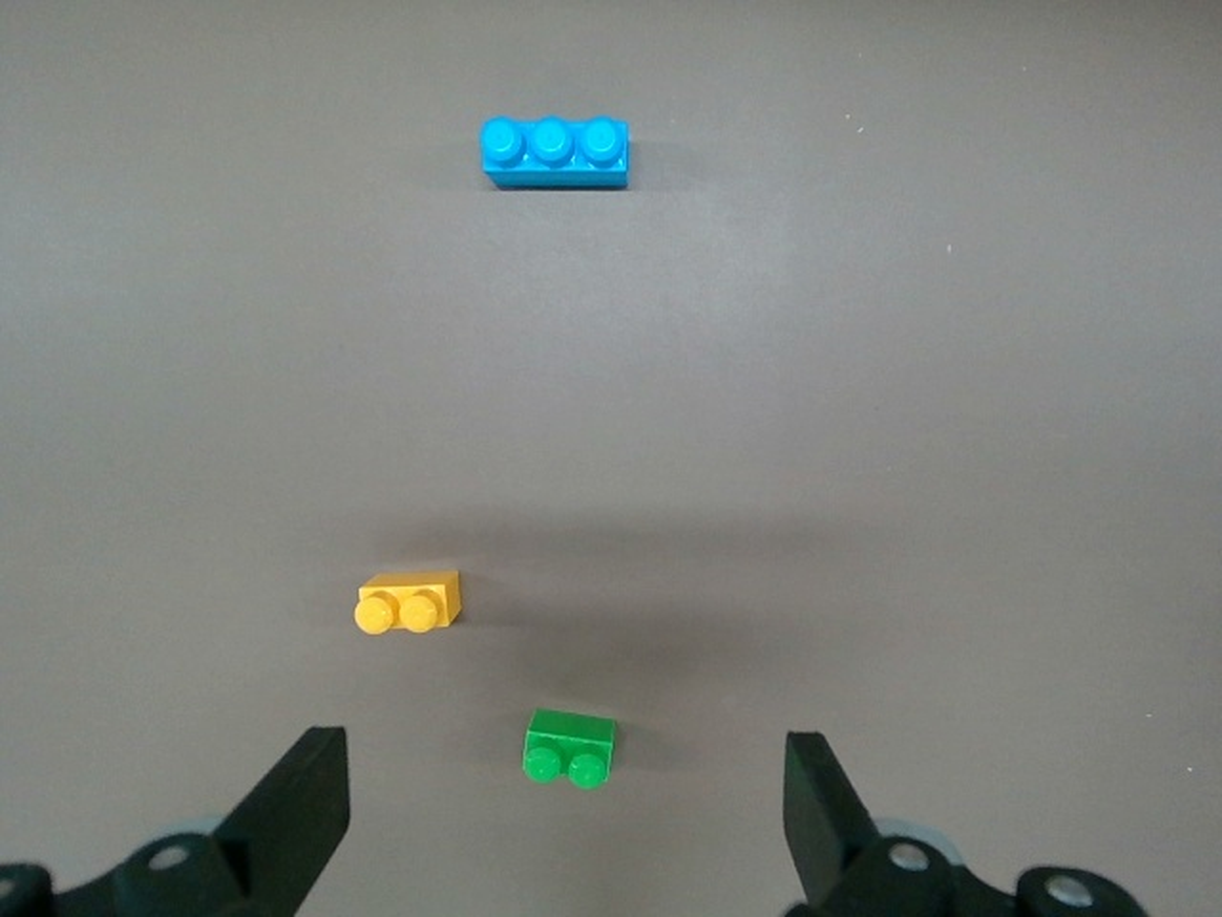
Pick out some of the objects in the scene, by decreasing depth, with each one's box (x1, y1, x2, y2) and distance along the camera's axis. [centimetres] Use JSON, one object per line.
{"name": "green toy brick", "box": [523, 709, 617, 789], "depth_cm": 52.7}
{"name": "yellow toy brick", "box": [353, 571, 460, 636], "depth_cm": 50.3}
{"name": "blue toy brick", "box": [481, 117, 630, 189], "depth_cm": 46.3}

